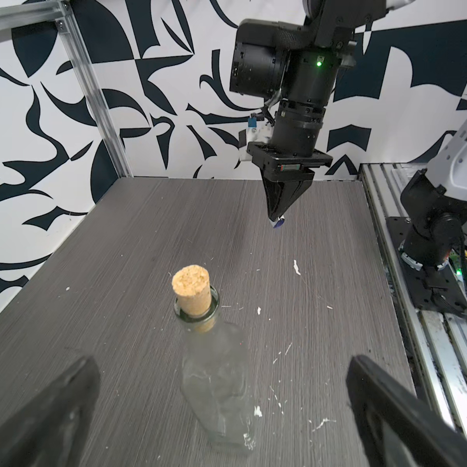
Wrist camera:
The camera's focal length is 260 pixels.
**Question:** Test item: indicate whether the tan cork is located left or right of the gripper.
**Answer:** Left.

**Question:** how much do we translate the arm in the plane normal to the approach direction to target the bottle
Round it.
**Answer:** Left 0 cm, down 10 cm.

**Question:** Would the gripper still be short of the tan cork after advancing 3 cm in the direction it points? Reply YES or NO.
**Answer:** YES.

**Question:** how far ahead along the gripper direction is the bottle
Round it.
**Answer:** About 6 cm.

